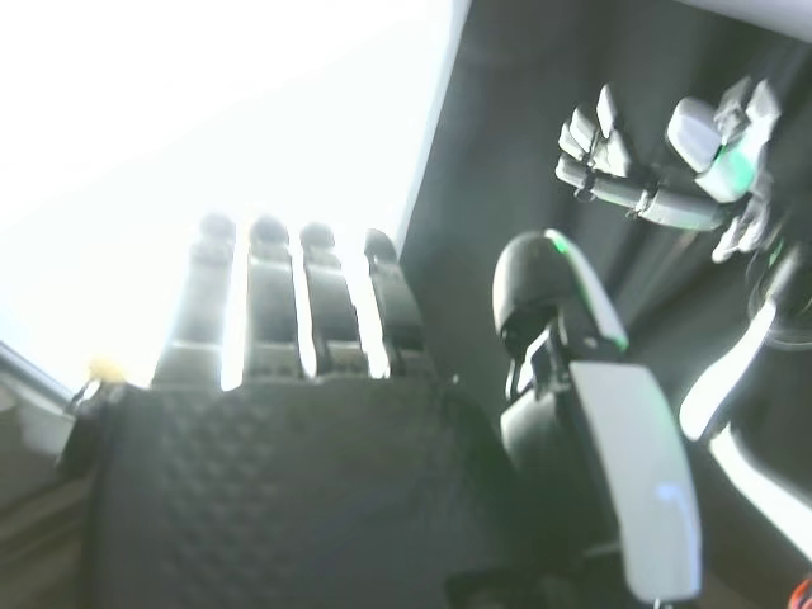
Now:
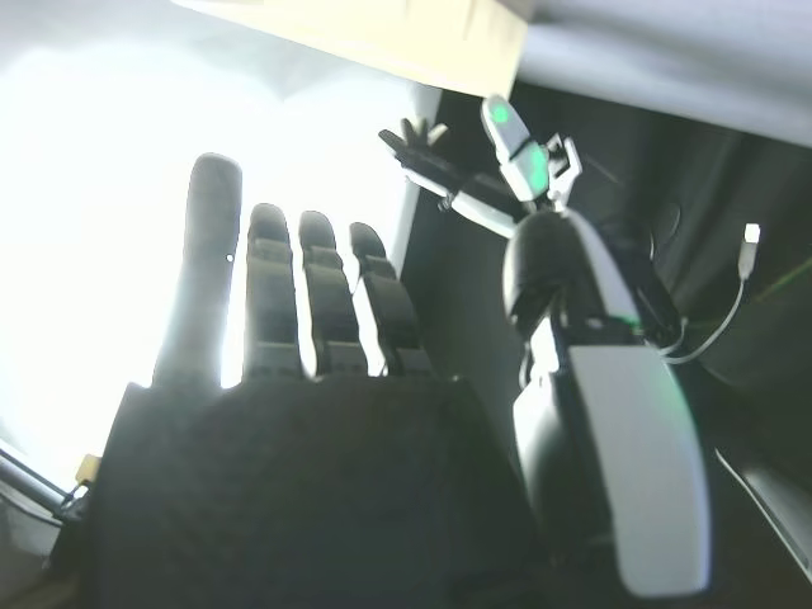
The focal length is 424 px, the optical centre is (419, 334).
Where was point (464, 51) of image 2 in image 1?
out of view
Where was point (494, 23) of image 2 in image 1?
out of view
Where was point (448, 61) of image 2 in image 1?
out of view
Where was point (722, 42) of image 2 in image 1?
out of view
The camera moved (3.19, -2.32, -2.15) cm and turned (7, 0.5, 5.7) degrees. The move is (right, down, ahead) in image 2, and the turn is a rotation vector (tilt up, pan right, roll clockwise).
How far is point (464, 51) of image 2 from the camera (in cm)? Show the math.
In image 1: out of view, so can't triangulate
Estimated depth ≈ 34.6 cm
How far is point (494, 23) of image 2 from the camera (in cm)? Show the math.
In image 1: out of view, so can't triangulate
Estimated depth ≈ 35.5 cm
